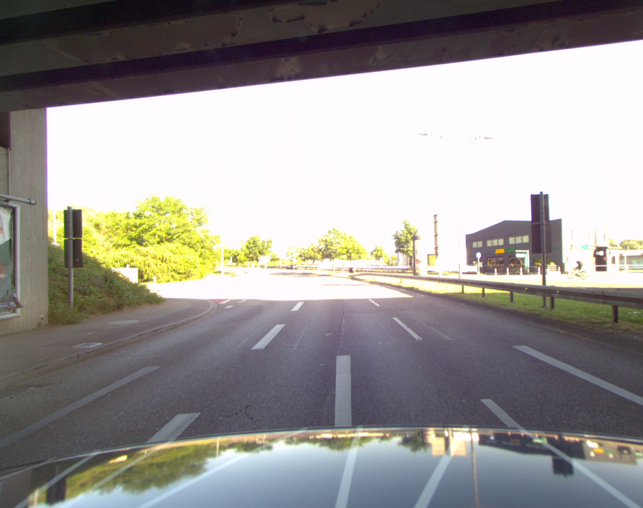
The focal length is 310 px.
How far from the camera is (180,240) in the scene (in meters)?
54.4

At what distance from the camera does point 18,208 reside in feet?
29.1

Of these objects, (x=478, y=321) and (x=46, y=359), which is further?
(x=478, y=321)

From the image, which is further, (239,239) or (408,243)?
(239,239)

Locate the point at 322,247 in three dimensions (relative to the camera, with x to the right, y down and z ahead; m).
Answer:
(0.69, -1.26, 62.67)

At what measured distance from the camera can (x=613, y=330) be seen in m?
5.74

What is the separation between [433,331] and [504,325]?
80.5 inches

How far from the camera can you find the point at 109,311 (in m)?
12.1

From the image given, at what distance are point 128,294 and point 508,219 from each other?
4921cm

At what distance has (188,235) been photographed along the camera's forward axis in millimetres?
55621

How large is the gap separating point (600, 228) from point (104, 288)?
5459 cm

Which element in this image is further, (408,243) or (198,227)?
(198,227)

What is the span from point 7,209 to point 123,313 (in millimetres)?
5096

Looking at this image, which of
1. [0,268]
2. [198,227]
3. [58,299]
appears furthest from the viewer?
[198,227]

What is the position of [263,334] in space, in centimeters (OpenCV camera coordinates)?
(-149, 218, 867)

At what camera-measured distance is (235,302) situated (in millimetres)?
18389

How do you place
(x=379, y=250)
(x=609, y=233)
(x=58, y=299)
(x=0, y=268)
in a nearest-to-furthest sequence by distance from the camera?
(x=0, y=268)
(x=58, y=299)
(x=609, y=233)
(x=379, y=250)

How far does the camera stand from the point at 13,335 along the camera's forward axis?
28.1 feet

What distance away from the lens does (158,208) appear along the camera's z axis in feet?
201

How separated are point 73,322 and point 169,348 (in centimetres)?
397

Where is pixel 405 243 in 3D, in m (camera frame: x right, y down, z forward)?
(15.07, -1.74, 53.88)

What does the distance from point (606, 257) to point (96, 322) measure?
5393cm

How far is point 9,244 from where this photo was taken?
853 cm
